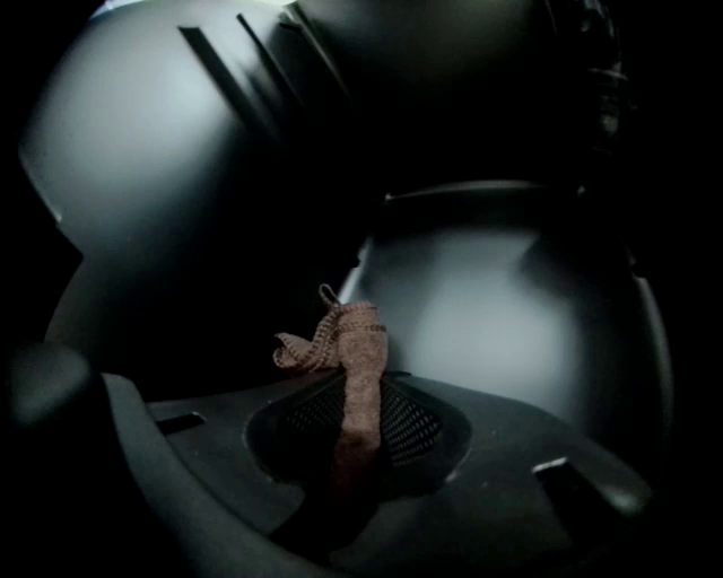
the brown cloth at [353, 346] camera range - 9.9 cm
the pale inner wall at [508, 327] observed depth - 9.5 cm
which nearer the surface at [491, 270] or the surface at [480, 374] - the surface at [480, 374]
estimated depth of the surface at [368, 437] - 8.2 cm
